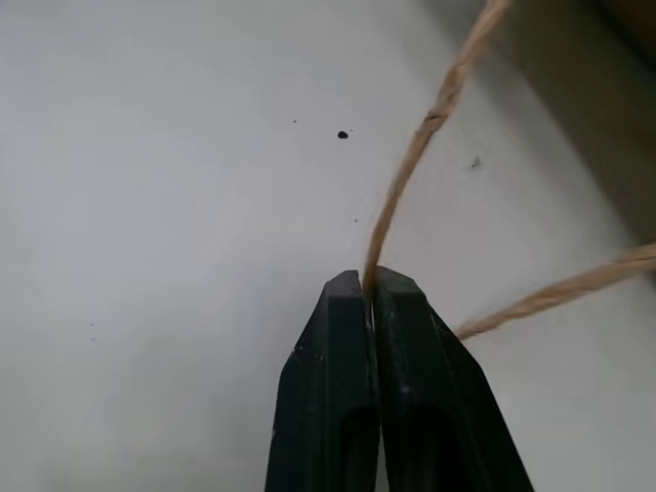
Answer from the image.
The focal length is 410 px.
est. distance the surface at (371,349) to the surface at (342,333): 0.6 cm
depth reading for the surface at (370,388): 6.3 cm
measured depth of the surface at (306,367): 6.7 cm
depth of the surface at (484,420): 6.0 cm
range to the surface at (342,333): 7.1 cm
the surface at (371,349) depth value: 7.0 cm
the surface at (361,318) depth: 7.4 cm
